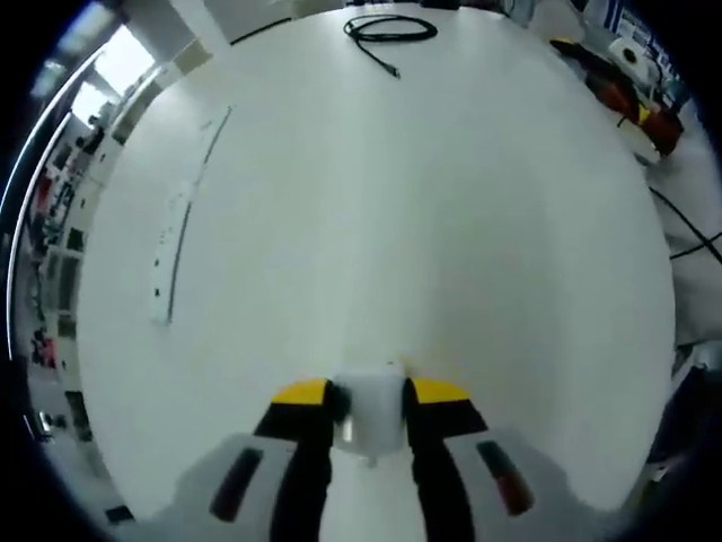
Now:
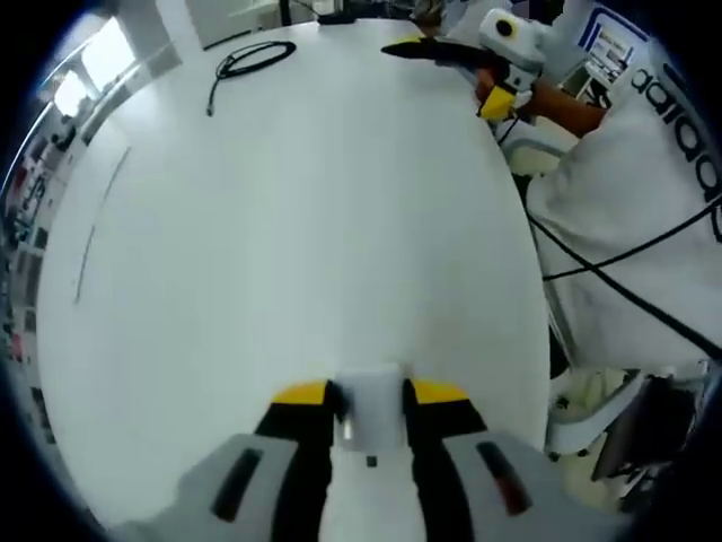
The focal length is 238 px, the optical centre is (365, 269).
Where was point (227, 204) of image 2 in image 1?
[516, 188]
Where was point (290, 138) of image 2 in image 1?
[534, 131]
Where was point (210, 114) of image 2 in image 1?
[391, 73]
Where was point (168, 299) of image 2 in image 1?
[469, 303]
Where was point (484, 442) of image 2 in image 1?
on the gripper
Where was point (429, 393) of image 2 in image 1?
on the gripper
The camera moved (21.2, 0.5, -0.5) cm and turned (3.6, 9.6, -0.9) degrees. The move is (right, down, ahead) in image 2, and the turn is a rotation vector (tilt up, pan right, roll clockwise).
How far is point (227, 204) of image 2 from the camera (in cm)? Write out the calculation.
In image 1: (516, 188)
Lens distortion: too large to triangulate
Depth by eye ≈ 17.7 cm
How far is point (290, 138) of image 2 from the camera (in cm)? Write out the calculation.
In image 1: (534, 131)
Lens distortion: too large to triangulate
Depth by eye ≈ 19.8 cm
